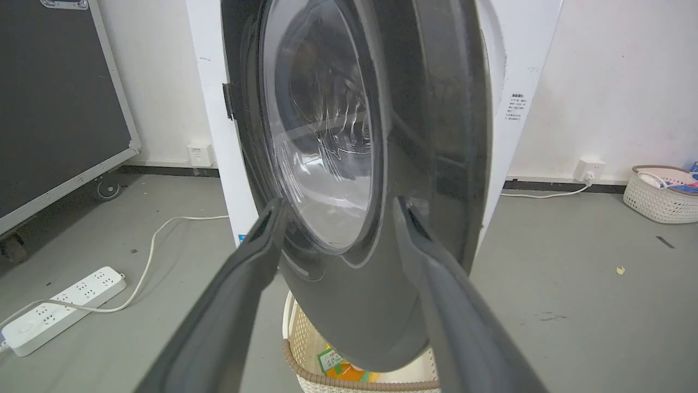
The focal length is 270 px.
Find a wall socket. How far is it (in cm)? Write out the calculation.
Pixel: (592, 165)
Edge pixels: (577, 165), (601, 175)
Size in the image = sqrt((601 - 577)^2 + (175 - 165)^2) = 26 px
Real size: about 10.9 cm
Distance = focal length * real size / size in the image = 270 * 10.9 / 26 = 113.2 cm
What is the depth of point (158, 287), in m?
0.690
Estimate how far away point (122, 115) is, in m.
1.008
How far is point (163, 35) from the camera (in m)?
0.934
